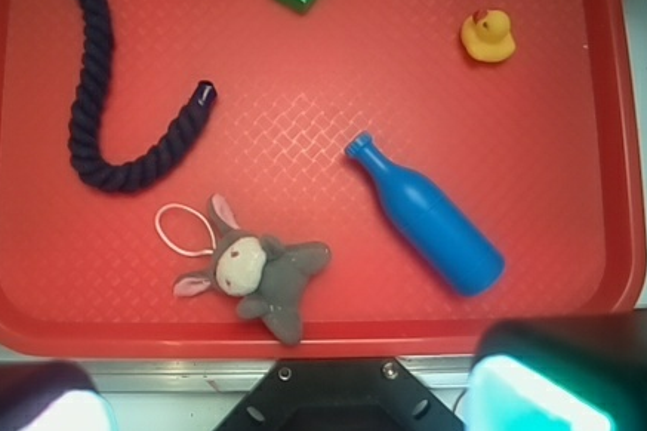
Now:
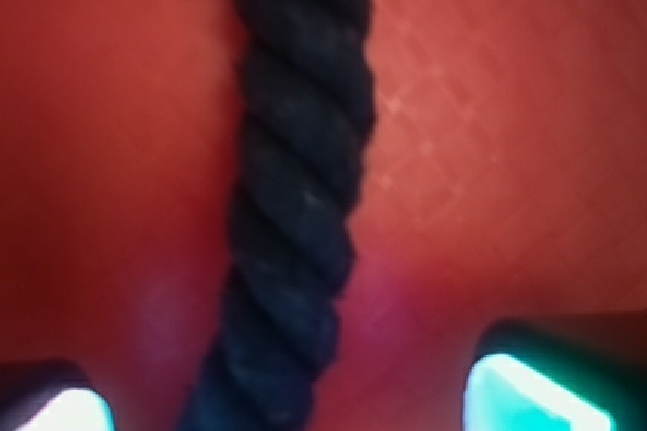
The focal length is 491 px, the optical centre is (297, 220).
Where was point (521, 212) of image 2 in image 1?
[163, 58]
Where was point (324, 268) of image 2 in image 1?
[99, 63]
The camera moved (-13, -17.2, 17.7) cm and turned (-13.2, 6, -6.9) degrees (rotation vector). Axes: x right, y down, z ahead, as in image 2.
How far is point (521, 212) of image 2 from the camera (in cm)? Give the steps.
Match in image 1: (163, 58)
Lens distortion: small
With the camera's turn undone = (163, 58) rotated by (13.2, -6, 6.9) degrees = (117, -111)
Parallax in x = 117 − 521 = -404 px
Pixels from centre = 117 − 297 = -180 px
Depth = (focal length × move right − pixels from centre × move ahead) / parallax = (491 × (-13) − (-180) × 17.7) / (-404) = (-6383 − (-3186)) / (-404) = -3197 / (-404) = 7.9 cm
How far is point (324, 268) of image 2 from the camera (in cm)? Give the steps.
Match in image 1: (99, 63)
Lens distortion: small
With the camera's turn undone = (99, 63) rotated by (13.2, -6, 6.9) degrees = (40, -118)
Parallax in y = -118 − 268 = -386 px
Pixels from centre = -118 − 220 = -338 px
Depth = (focal length × move down − pixels from centre × move ahead) / parallax = (491 × (-17.2) − (-338) × 17.7) / (-386) = (-8445.2 − (-5982.6)) / (-386) = -2462.6 / (-386) = 6.4 cm
